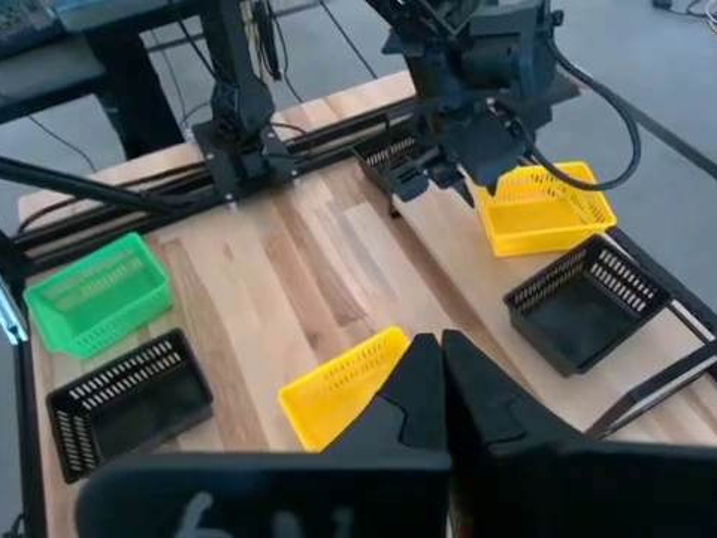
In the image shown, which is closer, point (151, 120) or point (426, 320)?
point (426, 320)

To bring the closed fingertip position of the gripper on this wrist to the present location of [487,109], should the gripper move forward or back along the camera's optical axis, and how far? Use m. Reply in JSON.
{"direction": "forward", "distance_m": 0.350}

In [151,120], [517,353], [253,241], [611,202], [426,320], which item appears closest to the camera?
[517,353]

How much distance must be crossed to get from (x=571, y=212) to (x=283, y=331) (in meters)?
0.419

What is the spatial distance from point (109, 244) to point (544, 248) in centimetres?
58.3

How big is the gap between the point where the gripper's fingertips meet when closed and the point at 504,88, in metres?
0.365

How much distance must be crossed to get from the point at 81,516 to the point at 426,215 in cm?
65.4

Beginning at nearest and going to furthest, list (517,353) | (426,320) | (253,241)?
(517,353), (426,320), (253,241)

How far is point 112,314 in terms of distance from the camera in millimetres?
673

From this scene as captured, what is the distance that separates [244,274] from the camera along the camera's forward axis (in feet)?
2.259

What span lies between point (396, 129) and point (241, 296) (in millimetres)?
392

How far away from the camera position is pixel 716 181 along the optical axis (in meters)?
1.885

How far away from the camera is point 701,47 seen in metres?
2.483

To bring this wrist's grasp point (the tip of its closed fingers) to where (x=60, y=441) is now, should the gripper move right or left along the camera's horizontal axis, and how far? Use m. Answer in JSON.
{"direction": "left", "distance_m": 0.329}

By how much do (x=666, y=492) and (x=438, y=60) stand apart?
0.437 metres

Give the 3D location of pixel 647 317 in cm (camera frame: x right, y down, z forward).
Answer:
(32.1, 5.4, 51.3)

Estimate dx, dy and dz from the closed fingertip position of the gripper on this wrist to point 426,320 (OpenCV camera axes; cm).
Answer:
(7.2, 4.7, 51.0)

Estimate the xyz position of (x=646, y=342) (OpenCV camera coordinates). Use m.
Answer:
(0.330, 0.085, 0.529)

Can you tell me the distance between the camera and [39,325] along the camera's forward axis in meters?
0.611

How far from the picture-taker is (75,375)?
614mm

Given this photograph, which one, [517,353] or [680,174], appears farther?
[680,174]

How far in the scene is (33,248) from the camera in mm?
744

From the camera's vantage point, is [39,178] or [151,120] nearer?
[39,178]

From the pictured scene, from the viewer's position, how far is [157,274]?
66.8 centimetres

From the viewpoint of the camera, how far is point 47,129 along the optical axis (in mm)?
2169

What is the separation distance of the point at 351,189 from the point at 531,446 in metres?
0.733

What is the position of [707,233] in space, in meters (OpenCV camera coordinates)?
(1.319, -0.133, 1.728)
